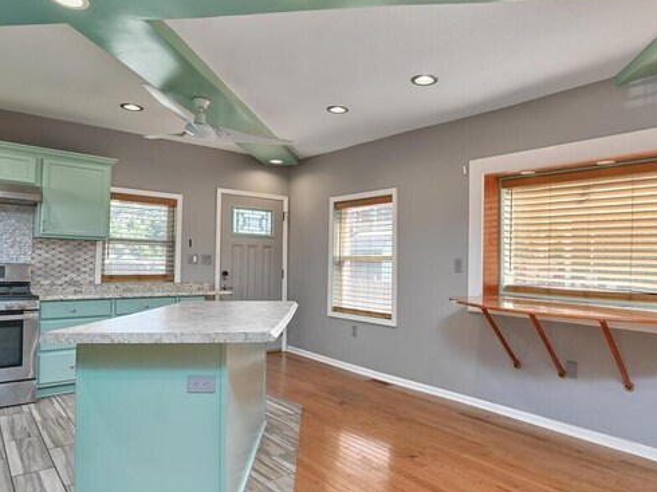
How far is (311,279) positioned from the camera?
551 cm

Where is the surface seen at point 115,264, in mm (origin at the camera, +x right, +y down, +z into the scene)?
(-2202, 199, 4605)

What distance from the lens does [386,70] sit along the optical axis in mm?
2975

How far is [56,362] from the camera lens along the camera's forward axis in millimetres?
3833

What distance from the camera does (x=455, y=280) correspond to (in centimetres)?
387

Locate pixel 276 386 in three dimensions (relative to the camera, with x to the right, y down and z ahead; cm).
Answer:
(-49, 136, 419)

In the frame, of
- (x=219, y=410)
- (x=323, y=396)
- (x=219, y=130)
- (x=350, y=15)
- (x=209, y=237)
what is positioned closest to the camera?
(x=219, y=410)

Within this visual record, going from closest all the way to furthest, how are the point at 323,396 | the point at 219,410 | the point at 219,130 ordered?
the point at 219,410 < the point at 219,130 < the point at 323,396

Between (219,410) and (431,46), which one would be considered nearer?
(219,410)

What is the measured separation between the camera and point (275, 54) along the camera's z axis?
277cm

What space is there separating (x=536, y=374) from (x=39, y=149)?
4.55 meters

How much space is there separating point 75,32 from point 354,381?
3.64 m

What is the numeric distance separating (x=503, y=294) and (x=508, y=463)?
1.43 meters

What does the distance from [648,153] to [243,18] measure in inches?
104

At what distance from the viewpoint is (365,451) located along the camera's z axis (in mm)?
2816

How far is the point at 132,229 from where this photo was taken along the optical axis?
4725mm

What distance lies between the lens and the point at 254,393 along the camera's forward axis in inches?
105

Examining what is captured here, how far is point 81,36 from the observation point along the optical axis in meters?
2.64

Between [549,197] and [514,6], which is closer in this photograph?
[514,6]

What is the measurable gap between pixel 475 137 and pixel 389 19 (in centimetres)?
171

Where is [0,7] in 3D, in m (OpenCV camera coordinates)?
(-1.57, -1.14, 2.16)

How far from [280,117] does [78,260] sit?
7.98 feet

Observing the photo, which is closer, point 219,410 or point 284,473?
point 219,410
